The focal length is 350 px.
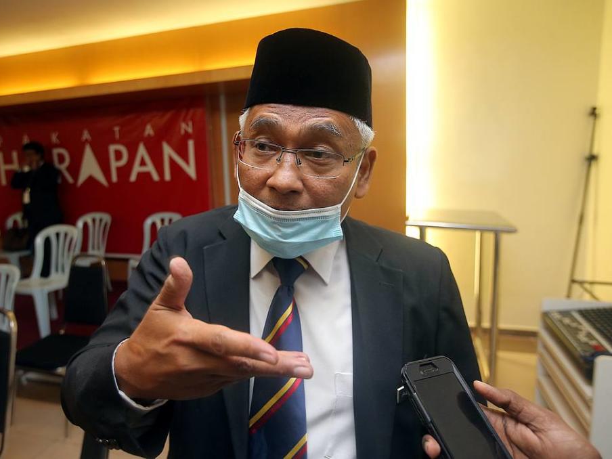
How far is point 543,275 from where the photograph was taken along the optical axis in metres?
3.01

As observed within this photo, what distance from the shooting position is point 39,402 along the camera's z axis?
7.64 ft

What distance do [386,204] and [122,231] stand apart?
2.82 m

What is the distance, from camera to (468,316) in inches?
128

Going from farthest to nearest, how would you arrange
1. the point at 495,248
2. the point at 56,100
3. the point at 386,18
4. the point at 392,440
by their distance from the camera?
the point at 56,100 > the point at 386,18 > the point at 495,248 > the point at 392,440

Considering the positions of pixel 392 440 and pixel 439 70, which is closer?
pixel 392 440

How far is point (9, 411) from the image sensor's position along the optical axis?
1266 mm

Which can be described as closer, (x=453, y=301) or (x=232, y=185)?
(x=453, y=301)

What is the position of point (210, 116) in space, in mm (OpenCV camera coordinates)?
(-956, -1122, 3475)

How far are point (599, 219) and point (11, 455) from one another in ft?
13.7

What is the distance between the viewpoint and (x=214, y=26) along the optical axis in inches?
127

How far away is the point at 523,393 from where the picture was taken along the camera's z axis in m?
2.32

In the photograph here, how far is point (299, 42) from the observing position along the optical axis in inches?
30.4

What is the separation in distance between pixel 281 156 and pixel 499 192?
9.32 ft

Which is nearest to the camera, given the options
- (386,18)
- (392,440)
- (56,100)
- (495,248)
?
(392,440)

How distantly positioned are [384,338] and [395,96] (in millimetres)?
2447

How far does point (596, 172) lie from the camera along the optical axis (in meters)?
2.77

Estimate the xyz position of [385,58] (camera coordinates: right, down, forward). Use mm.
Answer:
(621, -1339, 2744)

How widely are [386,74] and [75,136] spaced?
3331 mm

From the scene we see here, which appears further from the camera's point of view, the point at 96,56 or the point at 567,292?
the point at 96,56

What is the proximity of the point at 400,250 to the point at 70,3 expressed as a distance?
3494 mm

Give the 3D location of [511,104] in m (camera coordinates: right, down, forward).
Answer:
(1.69, -1.03, 2.89)

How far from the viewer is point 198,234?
0.87 metres
